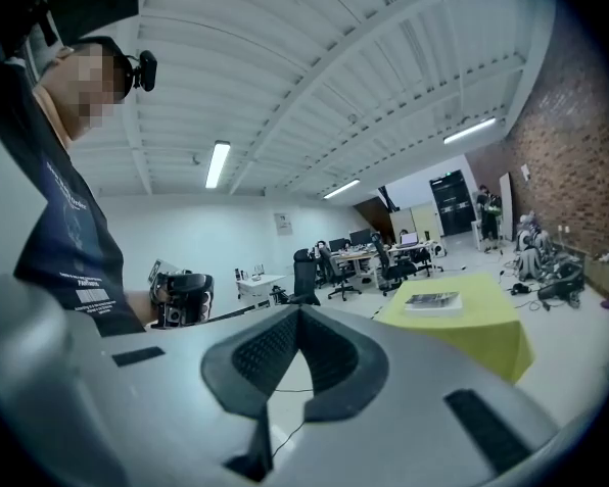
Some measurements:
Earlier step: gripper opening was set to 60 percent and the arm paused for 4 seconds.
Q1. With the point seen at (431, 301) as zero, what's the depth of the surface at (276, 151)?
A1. about 1.87 metres

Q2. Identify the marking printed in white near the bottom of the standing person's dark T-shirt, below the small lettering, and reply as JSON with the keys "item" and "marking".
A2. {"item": "dark T-shirt", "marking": "barcode-like block of vertical stripes"}

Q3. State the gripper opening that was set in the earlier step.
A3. The gripper opening was set to 60 percent.

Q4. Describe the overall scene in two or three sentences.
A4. The view shows a large, bright room with a white ribbed ceiling, strip lights and a brick wall on the right. A person in a dark T-shirt stands close by on the left, and desks with monitors and black office chairs fill the back of the room. A table with a yellow-green cloth stands on the right, with a gripper's dark jaws in the foreground.

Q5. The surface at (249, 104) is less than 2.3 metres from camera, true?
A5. yes

